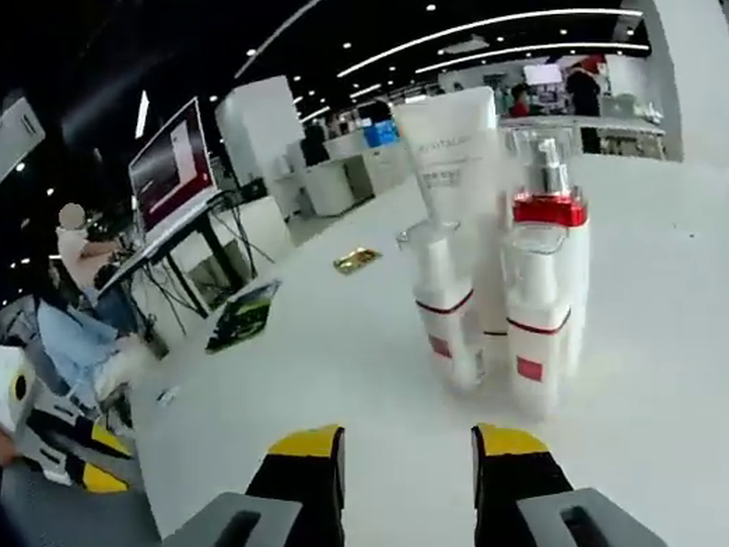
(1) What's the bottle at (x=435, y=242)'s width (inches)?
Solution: Maybe 1.2 inches.
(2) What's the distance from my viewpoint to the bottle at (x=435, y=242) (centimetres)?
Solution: I'd estimate 14.8 centimetres.
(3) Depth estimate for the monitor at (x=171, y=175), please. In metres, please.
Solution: Roughly 0.493 metres.
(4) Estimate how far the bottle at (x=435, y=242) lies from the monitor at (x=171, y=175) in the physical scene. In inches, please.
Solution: Roughly 28.7 inches in a straight line.
